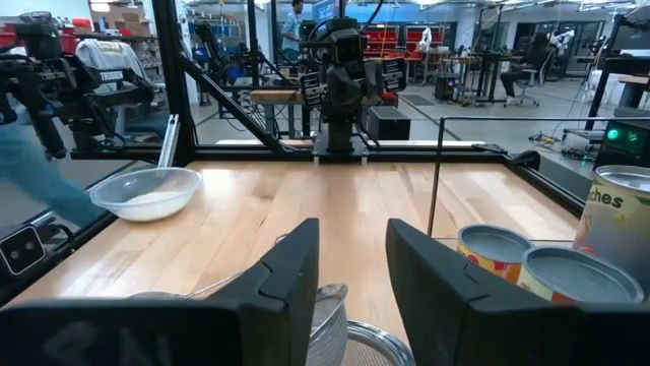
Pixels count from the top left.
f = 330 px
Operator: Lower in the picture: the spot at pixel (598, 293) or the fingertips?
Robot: the spot at pixel (598, 293)
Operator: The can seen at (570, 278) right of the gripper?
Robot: yes
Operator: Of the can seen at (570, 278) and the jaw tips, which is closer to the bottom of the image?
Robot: the can seen at (570, 278)
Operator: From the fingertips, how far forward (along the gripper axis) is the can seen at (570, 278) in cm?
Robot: 9.1 cm
